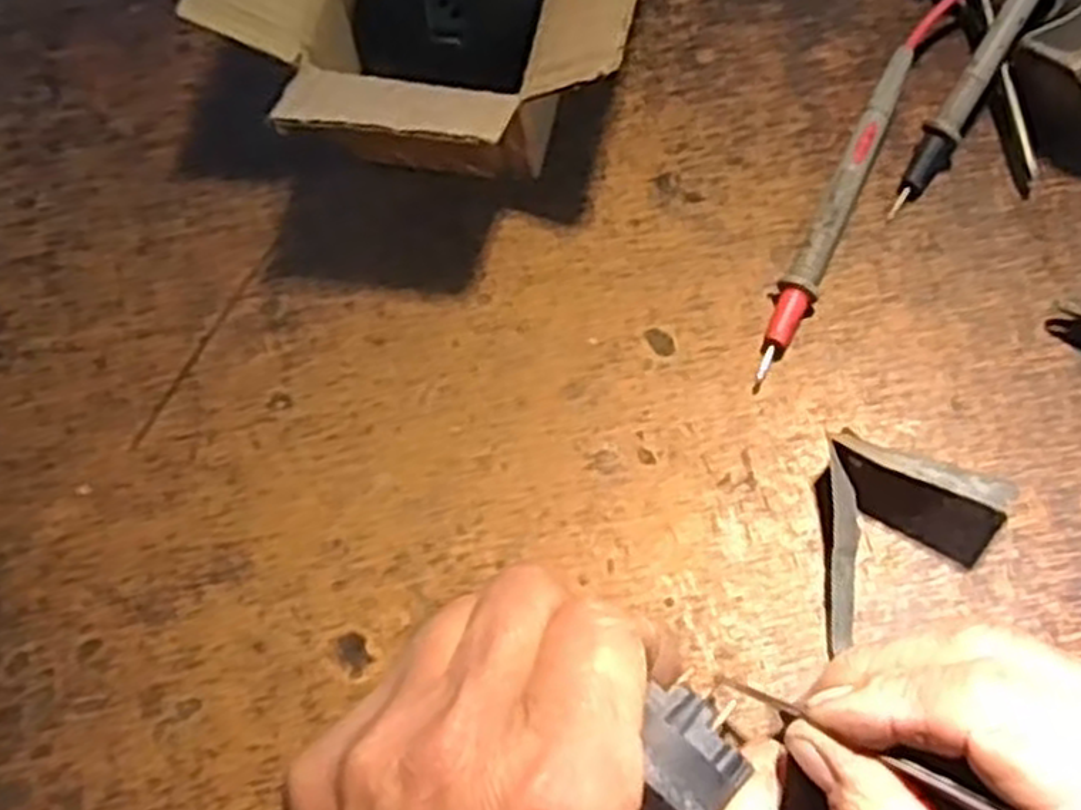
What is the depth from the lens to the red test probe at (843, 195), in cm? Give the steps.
Opposite edges: (901, 45), (755, 390)
True span across the line of sight ≈ 11.8 cm
Span in pixels = √((901 − 755)² + (390 − 45)²) = 375 px
Focal length ≈ 1070 px
Distance = focal length × true span / span in pixels = 1070 × 11.8 / 375 = 33.7 cm
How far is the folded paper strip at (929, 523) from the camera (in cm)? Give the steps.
Opposite edges: (837, 433), (836, 655)
True span across the line of sight ≈ 6.2 cm
Span in pixels = √((837 − 836)² + (655 − 433)²) = 222 px
Distance = focal length × true span / span in pixels = 1070 × 6.2 / 222 = 29.9 cm
